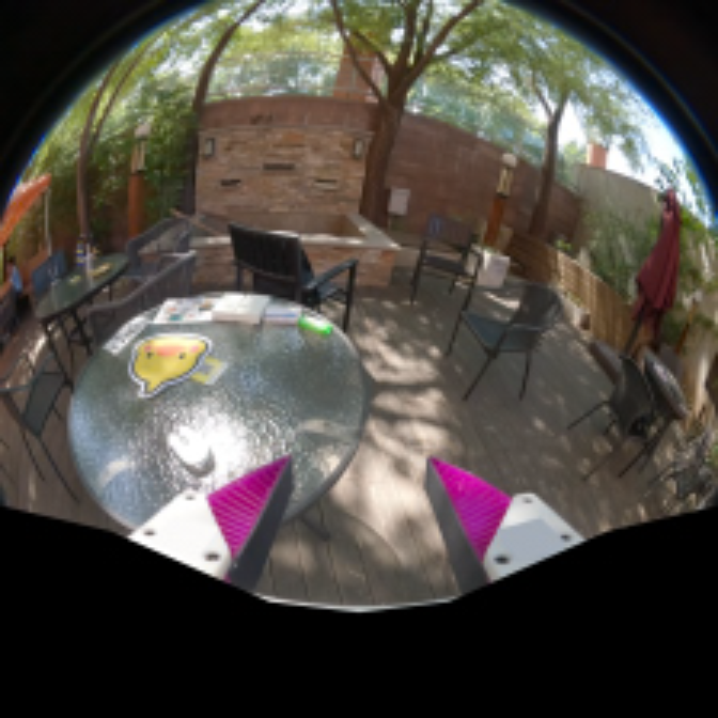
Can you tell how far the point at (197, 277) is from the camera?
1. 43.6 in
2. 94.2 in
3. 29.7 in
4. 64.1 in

2.

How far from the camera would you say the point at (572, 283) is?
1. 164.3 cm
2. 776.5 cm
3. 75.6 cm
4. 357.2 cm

4.

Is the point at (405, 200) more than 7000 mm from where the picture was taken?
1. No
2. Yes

1.

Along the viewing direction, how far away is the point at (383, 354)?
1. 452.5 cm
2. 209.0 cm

2.

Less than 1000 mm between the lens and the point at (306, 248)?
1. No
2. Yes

1.

